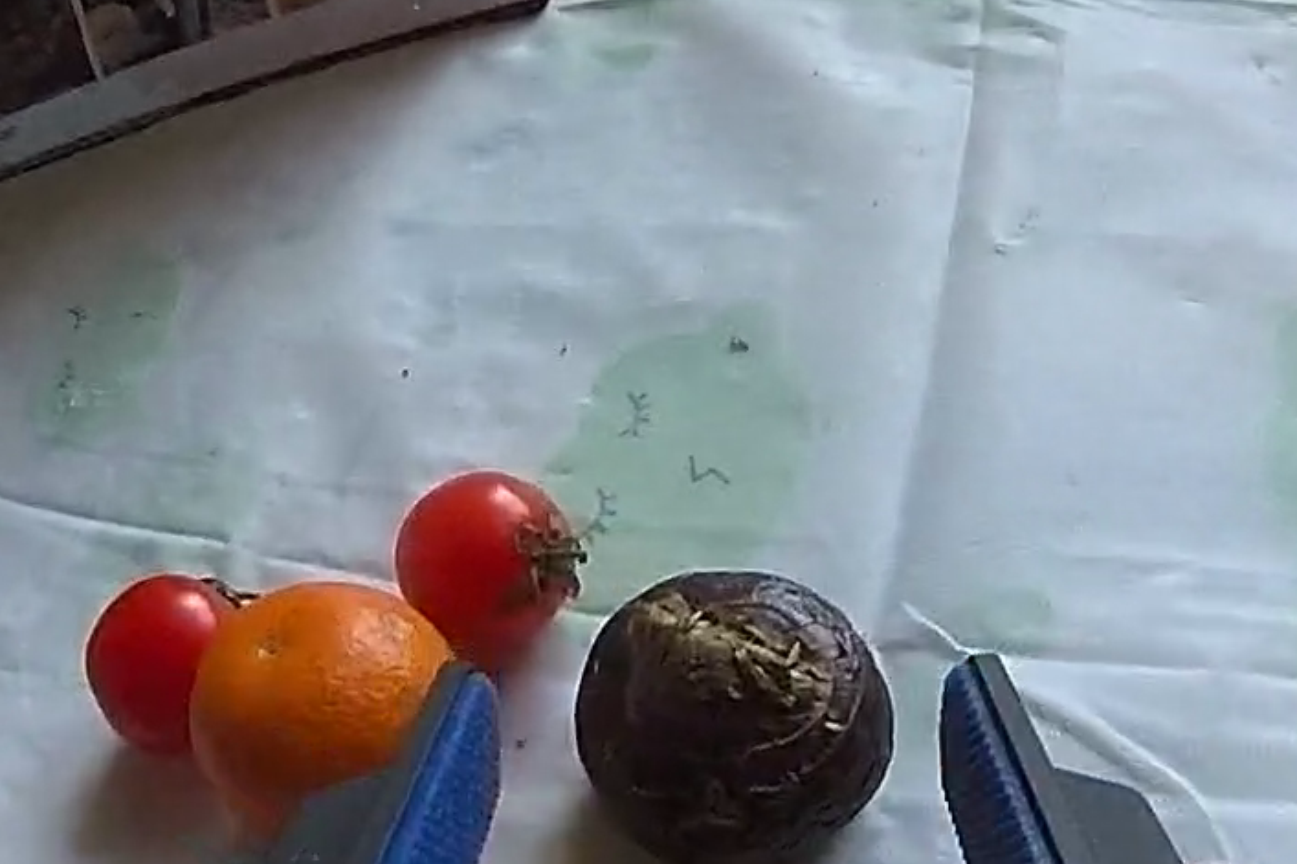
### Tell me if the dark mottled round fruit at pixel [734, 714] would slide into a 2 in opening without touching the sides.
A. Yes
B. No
A

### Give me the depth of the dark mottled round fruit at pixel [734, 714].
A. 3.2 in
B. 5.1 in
B

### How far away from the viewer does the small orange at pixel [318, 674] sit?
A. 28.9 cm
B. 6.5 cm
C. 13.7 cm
C

